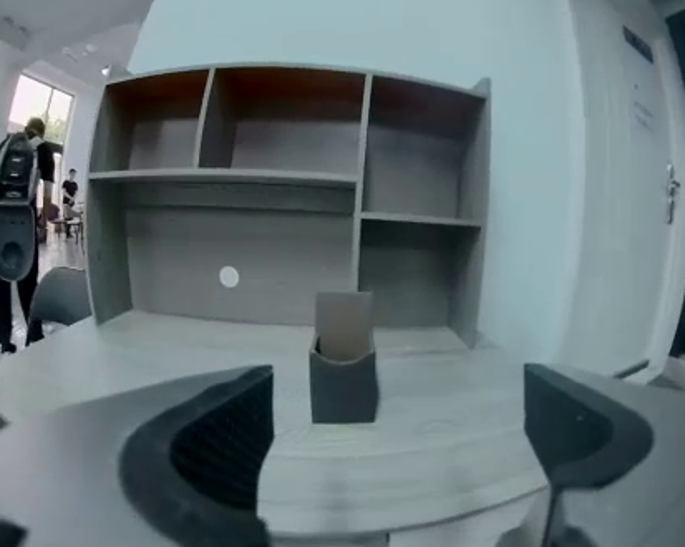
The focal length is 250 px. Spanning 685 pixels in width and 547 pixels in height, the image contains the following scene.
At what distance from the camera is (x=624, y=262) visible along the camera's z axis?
58.3cm

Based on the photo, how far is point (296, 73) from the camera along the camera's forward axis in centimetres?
39.0

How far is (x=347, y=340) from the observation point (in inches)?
13.39

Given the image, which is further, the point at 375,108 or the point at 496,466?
the point at 375,108

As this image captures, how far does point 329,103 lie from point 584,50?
0.915 metres

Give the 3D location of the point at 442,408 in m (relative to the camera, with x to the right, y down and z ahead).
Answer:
(0.131, 0.195, 0.313)

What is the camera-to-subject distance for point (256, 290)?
584 mm

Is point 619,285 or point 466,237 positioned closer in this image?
point 466,237

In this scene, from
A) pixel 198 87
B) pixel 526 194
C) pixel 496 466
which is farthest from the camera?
pixel 526 194

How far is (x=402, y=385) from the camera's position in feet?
1.228

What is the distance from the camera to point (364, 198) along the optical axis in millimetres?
530

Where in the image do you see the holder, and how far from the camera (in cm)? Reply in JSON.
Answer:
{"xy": [345, 367], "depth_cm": 29.3}

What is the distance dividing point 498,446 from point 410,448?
106 millimetres

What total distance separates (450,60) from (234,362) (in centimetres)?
82.8

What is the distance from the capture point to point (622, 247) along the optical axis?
571 millimetres

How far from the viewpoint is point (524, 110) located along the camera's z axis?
485mm

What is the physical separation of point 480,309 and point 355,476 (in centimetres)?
53.2

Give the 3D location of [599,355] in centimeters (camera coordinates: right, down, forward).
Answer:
(100.0, 37.2, 65.8)
